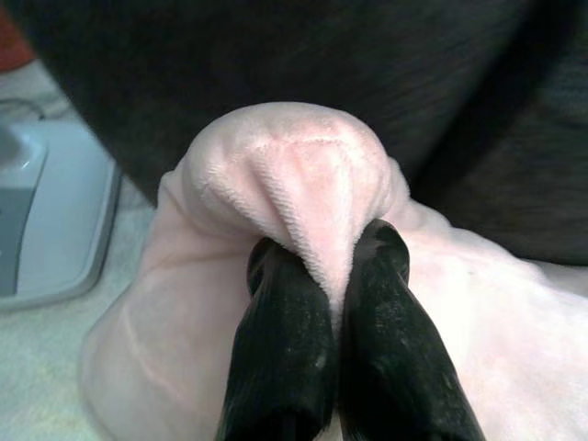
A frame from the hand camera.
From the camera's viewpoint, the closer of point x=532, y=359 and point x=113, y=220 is point x=532, y=359.
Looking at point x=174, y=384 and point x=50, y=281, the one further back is point x=50, y=281.
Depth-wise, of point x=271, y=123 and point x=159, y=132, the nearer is point x=271, y=123.
